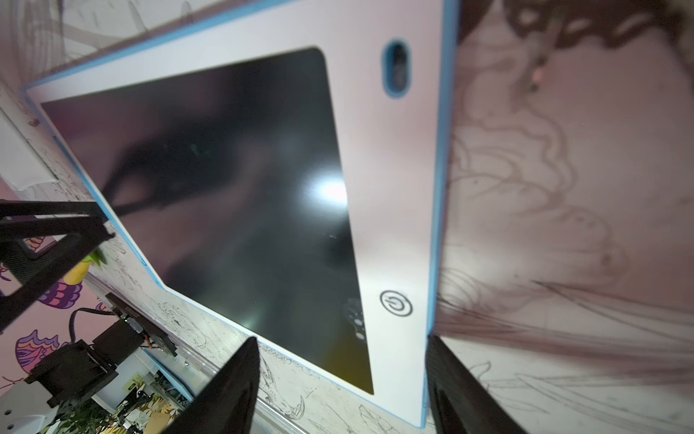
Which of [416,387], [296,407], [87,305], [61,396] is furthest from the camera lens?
[87,305]

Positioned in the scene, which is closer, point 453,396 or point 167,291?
point 453,396

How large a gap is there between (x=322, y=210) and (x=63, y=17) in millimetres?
147

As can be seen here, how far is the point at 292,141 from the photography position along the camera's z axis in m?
0.08

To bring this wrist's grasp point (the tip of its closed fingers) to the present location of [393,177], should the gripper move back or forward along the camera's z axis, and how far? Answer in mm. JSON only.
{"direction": "back", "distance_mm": 24}

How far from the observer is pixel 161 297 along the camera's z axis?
1.028ft

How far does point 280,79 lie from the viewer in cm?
7.0

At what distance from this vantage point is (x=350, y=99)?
64mm

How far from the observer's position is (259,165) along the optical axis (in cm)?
9.2

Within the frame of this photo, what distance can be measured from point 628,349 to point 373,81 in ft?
0.32

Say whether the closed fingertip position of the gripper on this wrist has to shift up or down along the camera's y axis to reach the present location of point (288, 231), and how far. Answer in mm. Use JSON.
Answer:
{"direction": "up", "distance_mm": 43}

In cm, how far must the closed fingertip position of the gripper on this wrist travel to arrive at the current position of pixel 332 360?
6.9

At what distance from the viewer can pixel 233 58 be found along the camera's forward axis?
7.3 centimetres

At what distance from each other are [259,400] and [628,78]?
426mm

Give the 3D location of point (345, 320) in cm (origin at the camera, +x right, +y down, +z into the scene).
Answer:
(0.2, 5.1, 12.4)

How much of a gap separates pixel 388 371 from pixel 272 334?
92 mm

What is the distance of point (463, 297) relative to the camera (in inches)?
3.35

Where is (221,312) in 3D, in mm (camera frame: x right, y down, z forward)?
(-104, 80, 212)

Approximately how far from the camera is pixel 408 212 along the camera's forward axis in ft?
0.25

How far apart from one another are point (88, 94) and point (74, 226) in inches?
3.43

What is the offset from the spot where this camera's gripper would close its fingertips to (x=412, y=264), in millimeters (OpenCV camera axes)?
(24, -34, -10)

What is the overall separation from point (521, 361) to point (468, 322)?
0.02 m

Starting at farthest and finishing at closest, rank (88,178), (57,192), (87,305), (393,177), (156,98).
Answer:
(87,305) → (57,192) → (88,178) → (156,98) → (393,177)

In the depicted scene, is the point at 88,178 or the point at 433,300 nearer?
the point at 433,300

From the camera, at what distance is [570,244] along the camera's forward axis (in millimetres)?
61

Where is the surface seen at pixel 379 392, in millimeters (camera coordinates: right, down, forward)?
(23, 100, 146)

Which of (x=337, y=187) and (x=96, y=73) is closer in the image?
(x=337, y=187)
